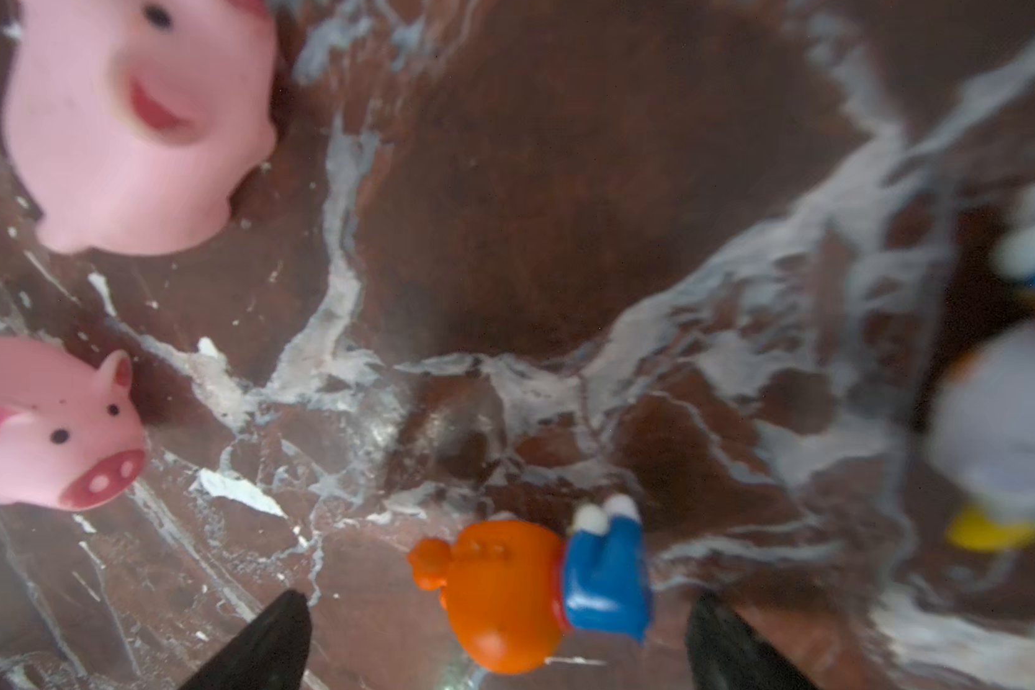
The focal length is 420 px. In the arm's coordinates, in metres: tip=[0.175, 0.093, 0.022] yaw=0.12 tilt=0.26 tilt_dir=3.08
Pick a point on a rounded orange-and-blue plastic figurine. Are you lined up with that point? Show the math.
Rounded orange-and-blue plastic figurine: pixel (511, 576)
Where the gripper would land: (487, 610)
Gap right in the picture ≈ 0.006 m
Gap up in the picture ≈ 0.016 m
Picture right, in the arm's axes = (cos(yaw), sin(yaw)) = (cos(0.12), sin(0.12)) = (0.993, 0.120)
Picture up, in the arm's axes = (-sin(yaw), cos(yaw)) = (-0.120, 0.993)
Move = gap right × picture right + gap up × picture up = 0.006 × (0.993, 0.120) + 0.016 × (-0.120, 0.993) = (0.004, 0.017) m
New position = tip + move = (0.175, 0.093) + (0.004, 0.017) = (0.179, 0.110) m
Distance to move = √(0.004² + 0.017²) = 0.017 m
Lined up (within 0.02 m)? 0.017 < 0.02, so yes
